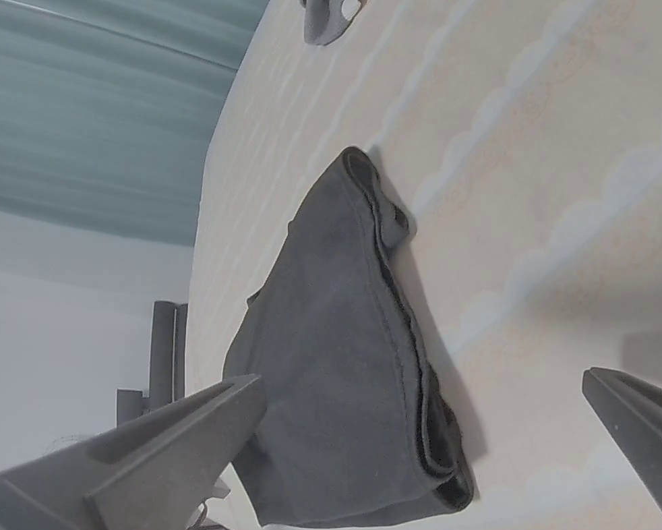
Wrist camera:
Which is nearer to the camera, would you say: pixel <113, 290> or pixel <438, 251>? Pixel <438, 251>.
Which one's further back, pixel <652, 162> or pixel <195, 305>? Pixel <195, 305>.
What's the range from the camera to pixel <199, 311>? 95.0 cm.
How far from the camera would you say pixel <577, 197> is? 10.6 cm.
Quick one: depth of pixel <129, 236>? 258.1 cm.
How far is pixel <199, 311> away from pixel <438, 251>? 88.8 cm.
